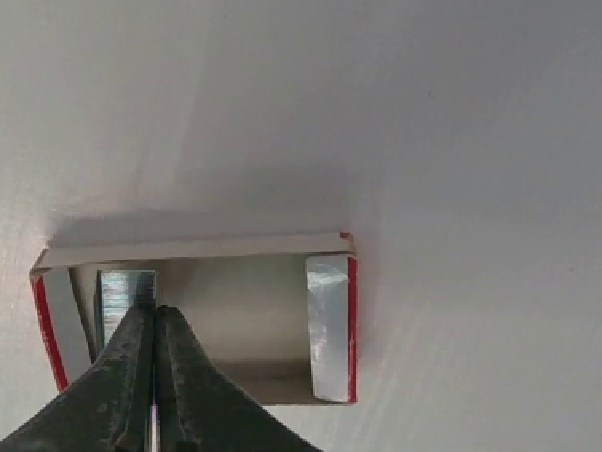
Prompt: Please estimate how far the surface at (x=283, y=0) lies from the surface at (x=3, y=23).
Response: 54 millimetres

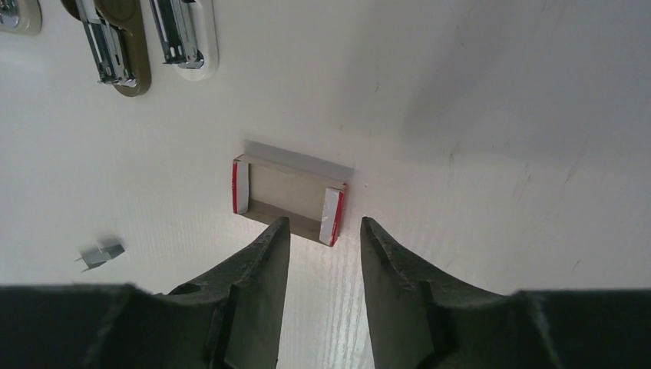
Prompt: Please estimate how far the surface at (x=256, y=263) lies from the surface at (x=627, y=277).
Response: 167 millimetres

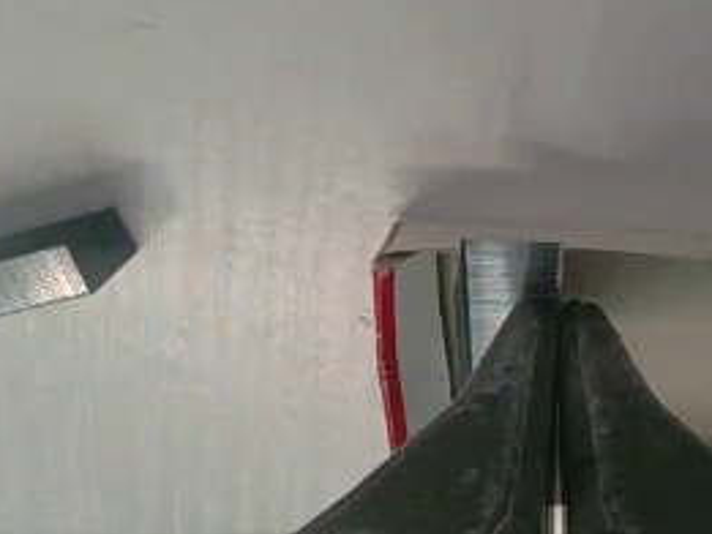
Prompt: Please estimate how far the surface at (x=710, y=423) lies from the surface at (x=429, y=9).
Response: 66 millimetres

